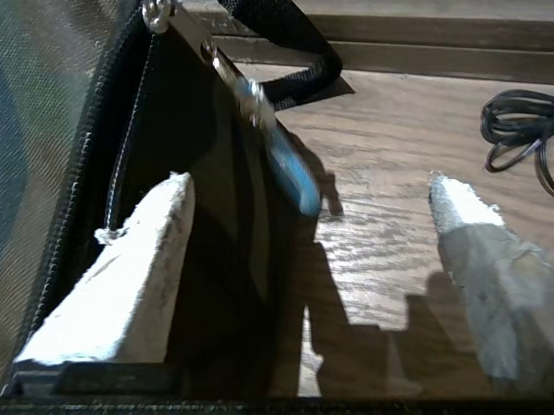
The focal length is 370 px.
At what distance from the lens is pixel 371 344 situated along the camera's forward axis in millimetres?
245

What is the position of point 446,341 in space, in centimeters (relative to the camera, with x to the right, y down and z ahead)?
(10.7, 8.5, 23.3)

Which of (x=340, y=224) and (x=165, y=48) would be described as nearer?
(x=165, y=48)

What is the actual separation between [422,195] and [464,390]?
0.412 ft

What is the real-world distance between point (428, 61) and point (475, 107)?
46 millimetres

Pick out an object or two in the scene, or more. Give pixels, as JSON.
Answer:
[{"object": "coiled black cable", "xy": [545, 133]}]

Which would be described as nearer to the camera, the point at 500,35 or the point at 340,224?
the point at 500,35

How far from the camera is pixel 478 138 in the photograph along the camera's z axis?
25.4 cm

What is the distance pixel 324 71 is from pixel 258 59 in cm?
5.6

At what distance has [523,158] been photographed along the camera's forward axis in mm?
244

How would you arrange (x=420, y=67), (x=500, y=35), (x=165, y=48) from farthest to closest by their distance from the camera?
(x=420, y=67), (x=500, y=35), (x=165, y=48)

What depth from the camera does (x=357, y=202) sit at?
0.881 feet

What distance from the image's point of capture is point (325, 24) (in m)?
0.242

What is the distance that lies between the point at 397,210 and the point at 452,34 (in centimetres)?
11.5

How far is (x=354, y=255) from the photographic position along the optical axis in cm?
26.1

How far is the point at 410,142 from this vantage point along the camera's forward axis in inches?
10.47

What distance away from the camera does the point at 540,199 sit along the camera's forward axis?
0.237m

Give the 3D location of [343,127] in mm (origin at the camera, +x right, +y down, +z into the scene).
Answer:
(50, -60, 280)
